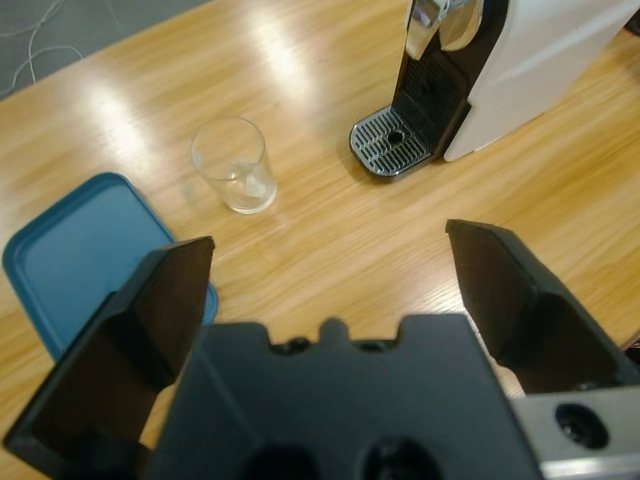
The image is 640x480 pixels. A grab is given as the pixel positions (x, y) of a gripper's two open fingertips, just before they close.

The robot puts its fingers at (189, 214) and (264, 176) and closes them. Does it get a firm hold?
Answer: No

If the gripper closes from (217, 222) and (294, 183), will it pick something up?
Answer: No

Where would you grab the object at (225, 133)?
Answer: [[192, 177], [271, 140]]

